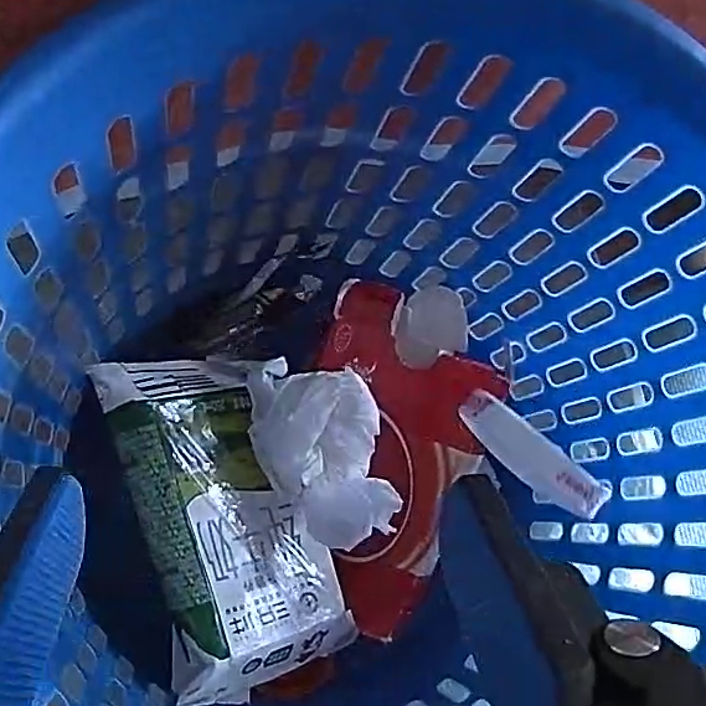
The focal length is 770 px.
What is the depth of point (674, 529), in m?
0.223
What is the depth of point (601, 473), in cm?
27.2
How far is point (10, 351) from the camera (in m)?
0.191
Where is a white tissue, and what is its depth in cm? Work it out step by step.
Location: (312, 420)
Opposite edges: (301, 373), (346, 549)
Size in the image = sqrt((346 - 301)^2 + (549 - 373)^2) = 182 px
Real size ≈ 7.3 cm
Distance from the camera = focal length * real size / size in the image = 770 * 7.3 / 182 = 30.9 cm
